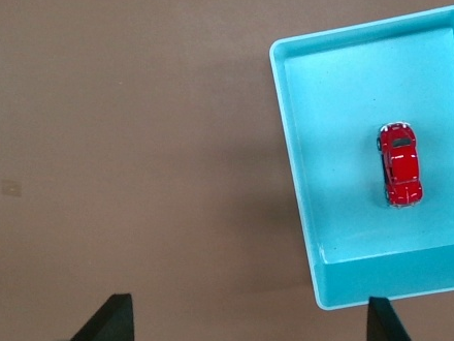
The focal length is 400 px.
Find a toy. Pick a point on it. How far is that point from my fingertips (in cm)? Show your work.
Where the fingertips would meet: at (253, 307), depth ~ 16.4 cm
Toy: at (400, 163), depth ~ 49.9 cm
Forward = object depth - fingertip depth = 49.9 - 16.4 = 33.5 cm
Right of the fingertips ~ 16.2 cm
Down from the fingertips ~ -5.7 cm
Distance = sqrt(forward**2 + right**2 + down**2) = sqrt(33.5**2 + 16.2**2 + (-5.7)**2) = 37.6 cm
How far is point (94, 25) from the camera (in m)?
0.517
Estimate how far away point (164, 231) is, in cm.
56.9
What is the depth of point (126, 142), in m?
0.546
